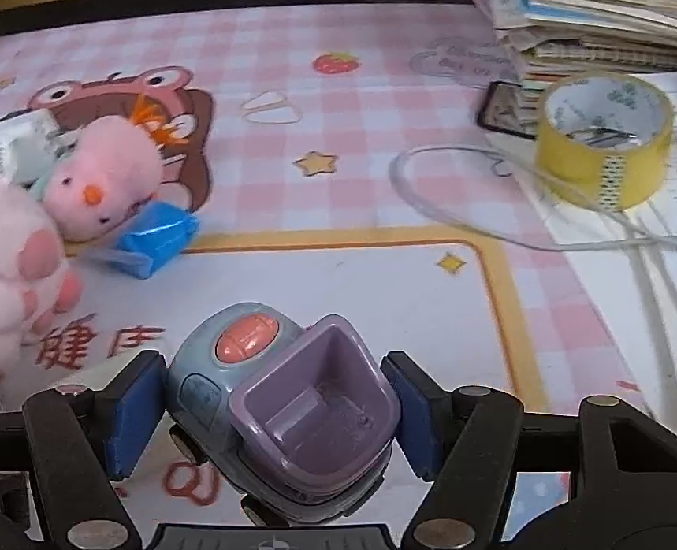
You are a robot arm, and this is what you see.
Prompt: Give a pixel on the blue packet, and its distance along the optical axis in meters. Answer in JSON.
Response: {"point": [154, 240], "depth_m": 0.281}

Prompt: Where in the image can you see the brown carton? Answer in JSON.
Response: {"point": null}

